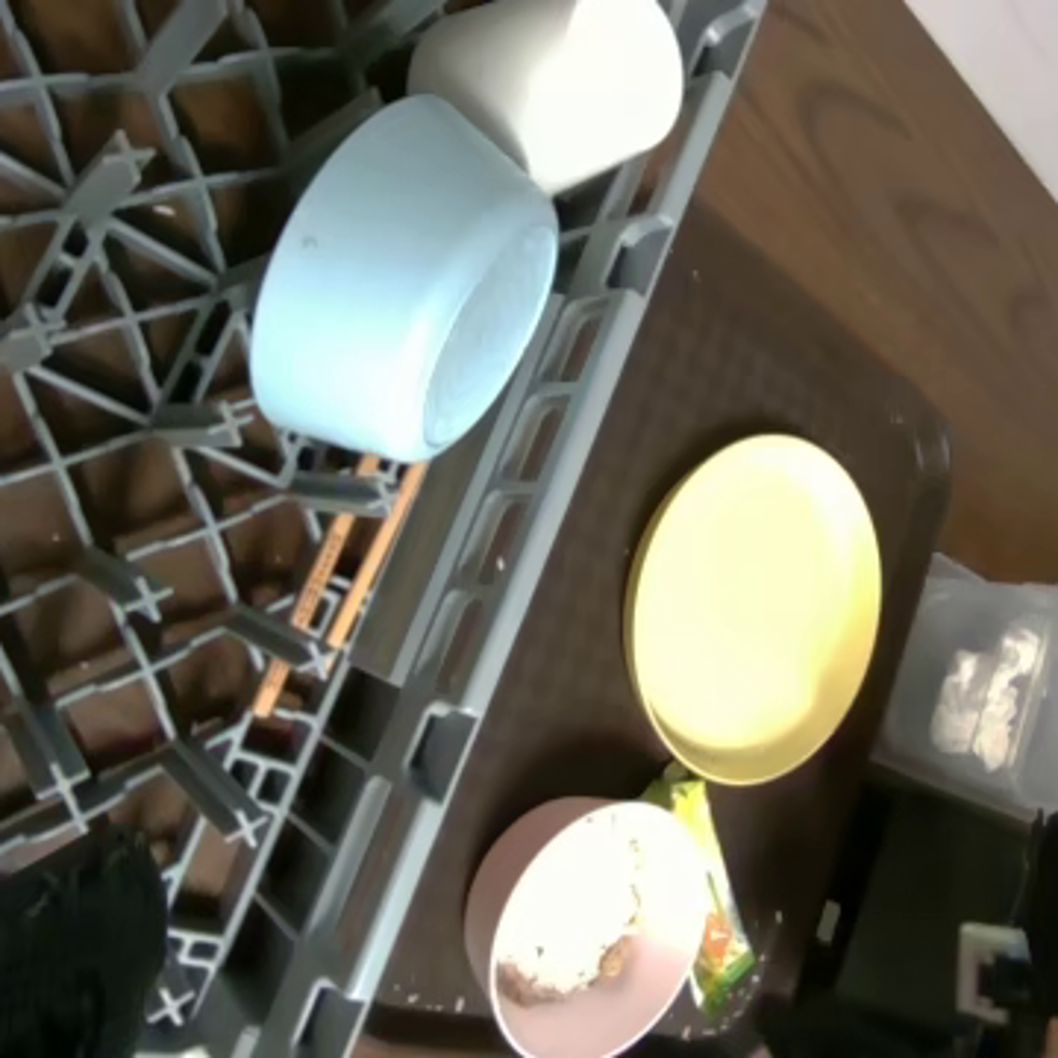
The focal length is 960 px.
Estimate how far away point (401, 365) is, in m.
0.271
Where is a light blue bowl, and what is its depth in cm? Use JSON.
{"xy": [404, 295], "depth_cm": 26.3}
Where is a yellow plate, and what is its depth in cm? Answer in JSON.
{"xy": [756, 583], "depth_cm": 51.8}
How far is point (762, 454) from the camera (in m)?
0.501
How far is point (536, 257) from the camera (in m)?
0.306
